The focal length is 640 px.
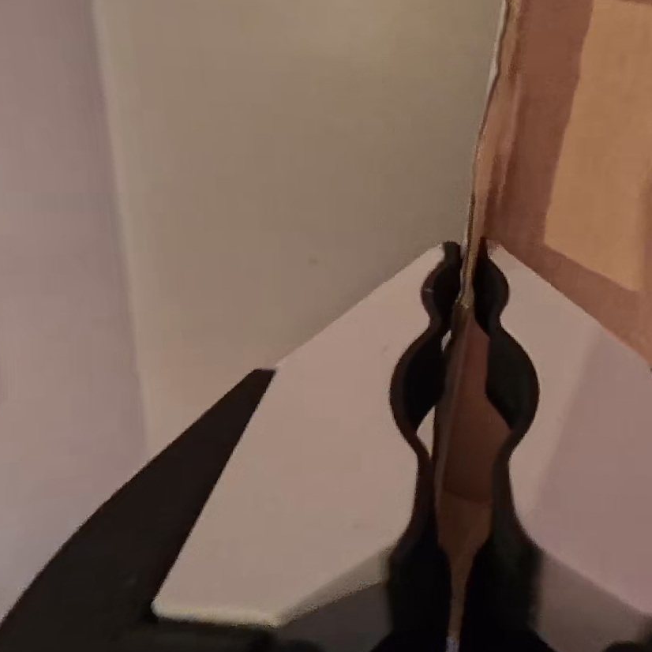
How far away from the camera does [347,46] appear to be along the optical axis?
192mm

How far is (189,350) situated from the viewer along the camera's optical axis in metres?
0.251

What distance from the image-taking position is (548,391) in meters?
0.087

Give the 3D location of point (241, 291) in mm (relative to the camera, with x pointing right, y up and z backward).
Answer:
(-26, 13, -236)

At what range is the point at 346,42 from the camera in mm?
191

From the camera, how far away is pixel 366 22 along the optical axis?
18.8 cm

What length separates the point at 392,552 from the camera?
0.229 feet

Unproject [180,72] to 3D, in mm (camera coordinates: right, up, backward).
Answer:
(-42, 80, -212)

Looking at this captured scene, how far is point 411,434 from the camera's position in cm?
8.9

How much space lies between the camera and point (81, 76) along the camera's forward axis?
22.3 cm

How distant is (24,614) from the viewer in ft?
0.237
